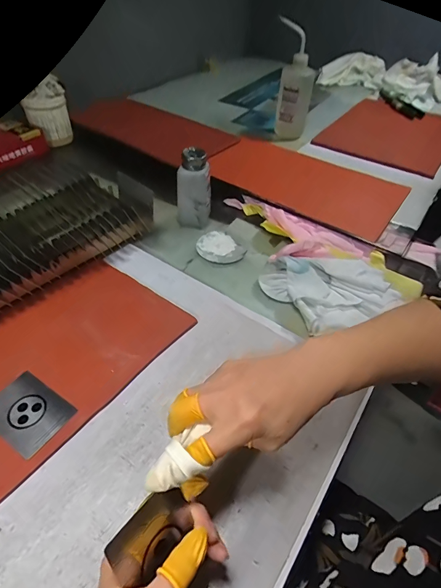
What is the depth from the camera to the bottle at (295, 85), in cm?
78.8
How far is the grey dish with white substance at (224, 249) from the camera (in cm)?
59.3
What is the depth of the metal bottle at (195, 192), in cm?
61.0
